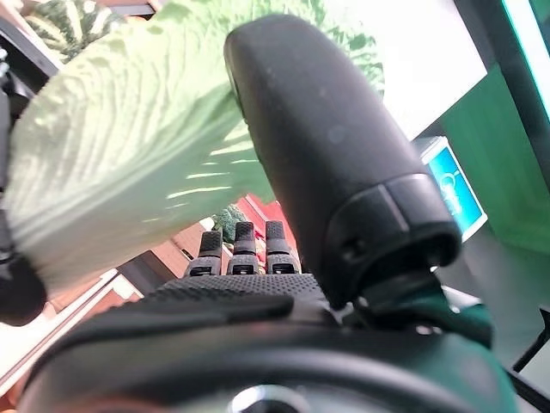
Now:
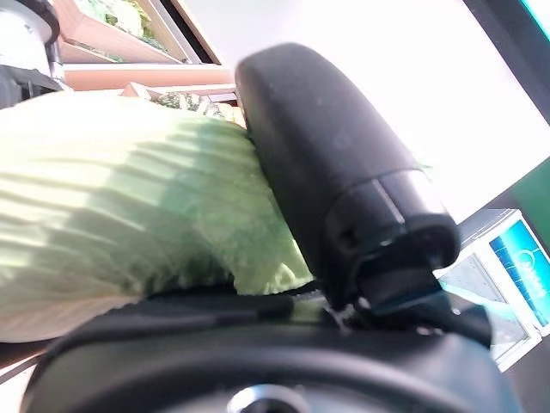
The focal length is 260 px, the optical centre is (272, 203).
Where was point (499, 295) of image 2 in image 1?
hidden
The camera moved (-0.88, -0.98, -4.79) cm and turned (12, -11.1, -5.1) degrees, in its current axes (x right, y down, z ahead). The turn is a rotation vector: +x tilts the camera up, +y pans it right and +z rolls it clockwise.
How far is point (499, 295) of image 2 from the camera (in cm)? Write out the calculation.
In image 1: hidden, so can't triangulate
Depth by eye ≈ 124.9 cm
